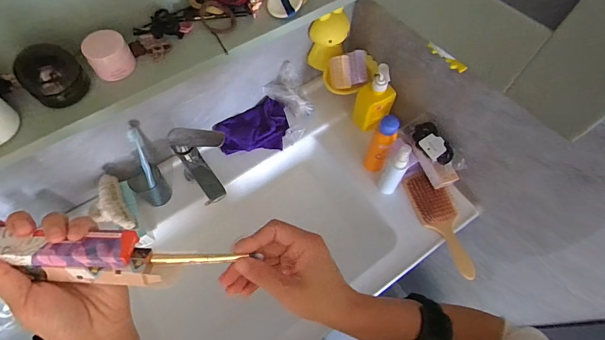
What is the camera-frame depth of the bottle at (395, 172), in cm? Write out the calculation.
Edges: (408, 145), (381, 192)
True size across the view ≈ 10.8 cm
Size in pixels = √((408 - 381)² + (192 - 145)²) = 54 px
Focal length ≈ 350 px
Depth = focal length · true size / size in pixels = 350 · 10.8 / 54 = 70.0 cm
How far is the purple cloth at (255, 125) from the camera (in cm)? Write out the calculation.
Edges: (212, 127), (289, 127)
True size across the view ≈ 17.5 cm
Size in pixels = 289 - 212 = 77 px
Depth = focal length · true size / size in pixels = 350 · 17.5 / 77 = 79.5 cm
